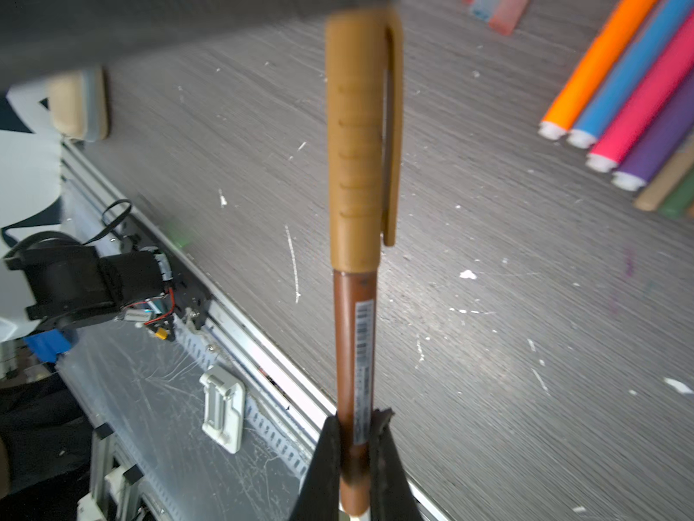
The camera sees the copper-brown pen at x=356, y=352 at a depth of 2.9 in.
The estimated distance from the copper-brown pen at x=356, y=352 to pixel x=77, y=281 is 14.9 in.
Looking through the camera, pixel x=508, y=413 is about 8.9 in away.
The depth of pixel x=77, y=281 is 12.6 in.
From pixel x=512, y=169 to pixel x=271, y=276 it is 9.9 in.
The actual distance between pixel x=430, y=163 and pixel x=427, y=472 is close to 10.4 in.
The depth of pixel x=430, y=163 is 8.8 in.
